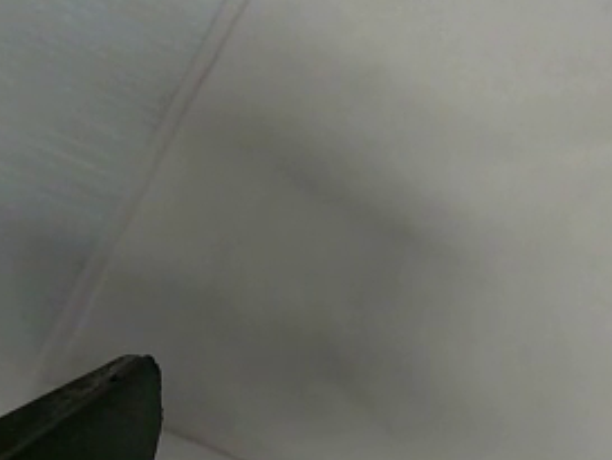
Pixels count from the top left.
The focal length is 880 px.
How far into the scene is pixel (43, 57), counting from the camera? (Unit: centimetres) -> Estimated at 21.7 centimetres.
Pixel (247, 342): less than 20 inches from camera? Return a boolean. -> True
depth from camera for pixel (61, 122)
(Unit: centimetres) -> Roughly 22.2 centimetres from the viewpoint.
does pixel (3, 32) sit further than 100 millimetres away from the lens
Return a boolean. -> True
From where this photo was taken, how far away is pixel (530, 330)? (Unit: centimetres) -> Somewhere near 23.7 centimetres.
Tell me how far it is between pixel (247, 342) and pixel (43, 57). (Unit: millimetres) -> Just about 86 millimetres.
